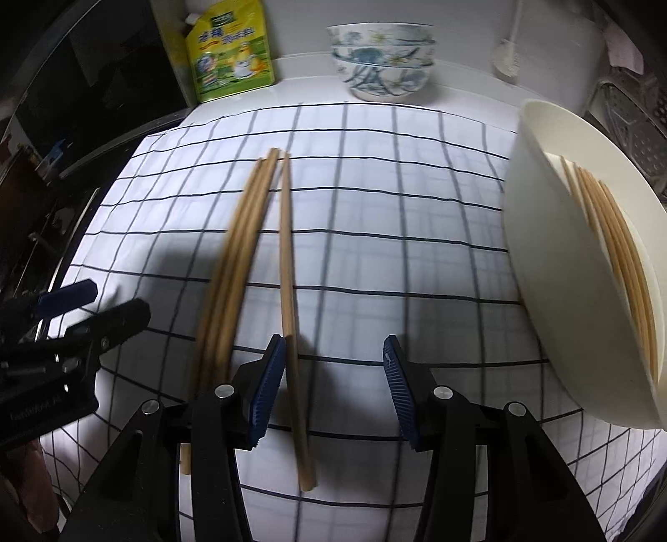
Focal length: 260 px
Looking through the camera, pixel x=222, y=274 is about 150 millimeters away.
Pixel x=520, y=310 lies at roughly 133 millimeters from the camera.
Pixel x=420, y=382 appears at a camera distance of 83 millimeters.
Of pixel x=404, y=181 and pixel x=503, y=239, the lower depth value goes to pixel x=503, y=239.
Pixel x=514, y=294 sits 137 millimeters from the camera.
